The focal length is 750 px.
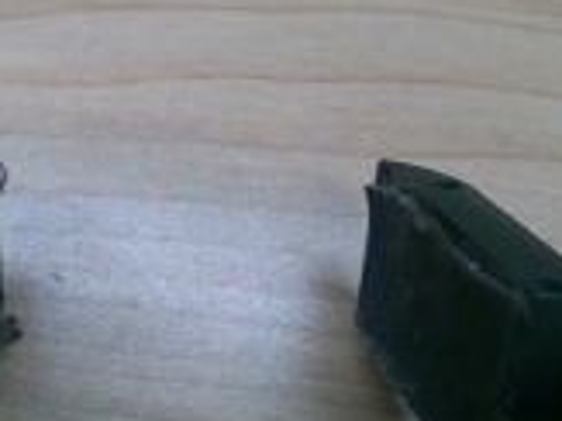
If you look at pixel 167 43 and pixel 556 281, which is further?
pixel 167 43

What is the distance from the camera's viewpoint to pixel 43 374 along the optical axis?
0.099 meters

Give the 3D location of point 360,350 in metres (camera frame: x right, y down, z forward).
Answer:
(0.010, 0.020, 0.111)

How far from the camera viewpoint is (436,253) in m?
0.082

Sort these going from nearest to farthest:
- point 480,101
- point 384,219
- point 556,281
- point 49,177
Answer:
point 556,281 → point 384,219 → point 49,177 → point 480,101

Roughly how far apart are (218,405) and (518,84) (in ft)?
0.255

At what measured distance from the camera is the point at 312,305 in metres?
0.112

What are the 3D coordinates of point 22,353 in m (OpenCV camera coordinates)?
(-0.036, 0.020, 0.100)

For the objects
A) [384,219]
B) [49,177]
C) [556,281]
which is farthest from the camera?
[49,177]

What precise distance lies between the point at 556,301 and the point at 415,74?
0.074 m

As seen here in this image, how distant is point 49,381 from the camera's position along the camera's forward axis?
3.90 inches

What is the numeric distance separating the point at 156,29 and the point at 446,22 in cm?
5.3

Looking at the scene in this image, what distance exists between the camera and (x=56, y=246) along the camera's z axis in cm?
10.8

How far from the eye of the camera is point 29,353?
0.100 m

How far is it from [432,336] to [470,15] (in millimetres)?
81

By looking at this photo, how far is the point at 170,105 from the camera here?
0.124 m

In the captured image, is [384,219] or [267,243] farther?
[267,243]

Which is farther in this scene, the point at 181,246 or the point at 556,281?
the point at 181,246

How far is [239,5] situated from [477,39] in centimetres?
4.3

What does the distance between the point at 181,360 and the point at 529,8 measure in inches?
3.70

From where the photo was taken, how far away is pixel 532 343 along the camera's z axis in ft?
0.233

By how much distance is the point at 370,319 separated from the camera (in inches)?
4.23

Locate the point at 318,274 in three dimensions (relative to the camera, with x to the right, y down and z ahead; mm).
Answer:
(5, 9, 115)
